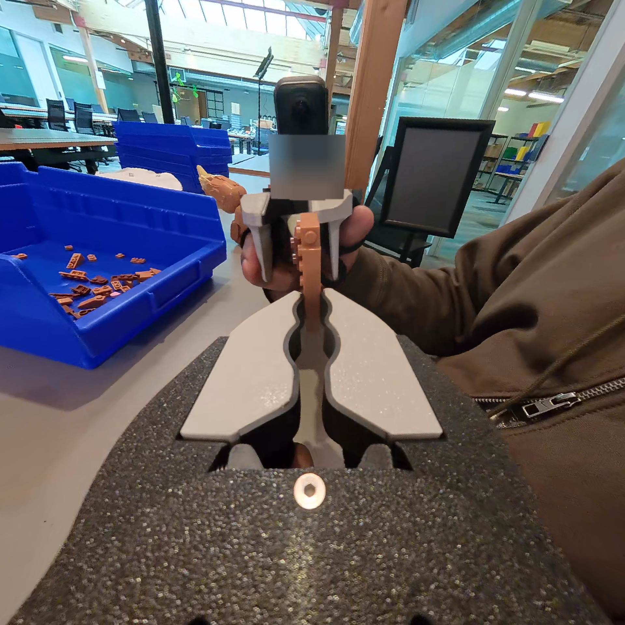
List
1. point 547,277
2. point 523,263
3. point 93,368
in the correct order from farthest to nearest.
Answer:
point 523,263, point 547,277, point 93,368

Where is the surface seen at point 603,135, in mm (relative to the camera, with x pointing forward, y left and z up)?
(1495, -1656, 1007)

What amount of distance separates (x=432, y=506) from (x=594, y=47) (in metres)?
2.604

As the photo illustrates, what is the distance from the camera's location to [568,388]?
18.7cm

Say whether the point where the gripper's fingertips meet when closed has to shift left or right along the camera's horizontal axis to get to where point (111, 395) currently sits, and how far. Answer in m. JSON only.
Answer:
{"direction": "left", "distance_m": 0.150}

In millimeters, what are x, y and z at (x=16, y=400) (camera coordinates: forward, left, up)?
(184, 207, -62)

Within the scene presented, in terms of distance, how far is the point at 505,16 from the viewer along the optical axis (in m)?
3.103

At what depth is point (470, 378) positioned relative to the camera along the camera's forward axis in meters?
0.252

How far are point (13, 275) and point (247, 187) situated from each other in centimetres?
126.4

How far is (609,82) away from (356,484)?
245.9 cm

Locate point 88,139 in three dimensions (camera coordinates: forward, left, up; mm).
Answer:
(2317, 1980, 1529)

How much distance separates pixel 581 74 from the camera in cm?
153.3

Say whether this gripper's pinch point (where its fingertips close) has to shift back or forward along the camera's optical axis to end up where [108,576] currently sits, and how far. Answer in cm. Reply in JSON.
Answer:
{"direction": "back", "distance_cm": 10.4}

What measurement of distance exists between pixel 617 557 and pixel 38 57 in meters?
8.439

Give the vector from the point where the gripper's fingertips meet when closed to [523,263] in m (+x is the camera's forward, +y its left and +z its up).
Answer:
(0.134, -0.224, 0.042)

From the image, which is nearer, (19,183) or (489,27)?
(19,183)

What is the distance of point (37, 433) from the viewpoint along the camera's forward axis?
16.8 centimetres

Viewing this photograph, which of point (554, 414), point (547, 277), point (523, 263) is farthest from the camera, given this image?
point (523, 263)

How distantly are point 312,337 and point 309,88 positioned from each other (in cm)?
21.6

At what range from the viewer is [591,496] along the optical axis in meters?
0.146

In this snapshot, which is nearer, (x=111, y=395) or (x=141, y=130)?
(x=111, y=395)

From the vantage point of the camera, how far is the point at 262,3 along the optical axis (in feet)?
15.235

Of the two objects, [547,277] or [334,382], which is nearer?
[334,382]

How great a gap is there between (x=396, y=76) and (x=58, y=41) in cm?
632.2

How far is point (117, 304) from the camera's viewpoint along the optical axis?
0.205 meters

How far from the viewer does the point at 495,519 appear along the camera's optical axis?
0.049 metres

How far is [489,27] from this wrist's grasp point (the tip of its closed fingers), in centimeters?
535.6
